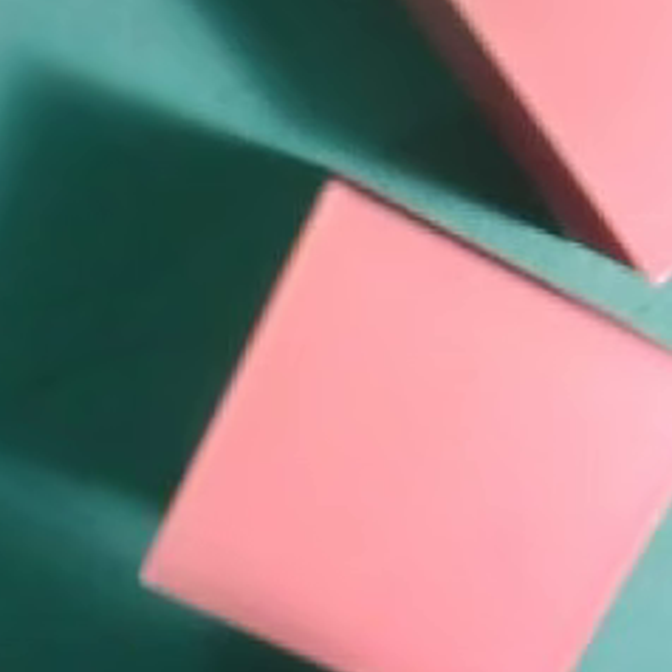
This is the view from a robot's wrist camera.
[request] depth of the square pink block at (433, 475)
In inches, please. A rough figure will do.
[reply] 4
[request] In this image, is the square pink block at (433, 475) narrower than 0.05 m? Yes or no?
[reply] Yes.
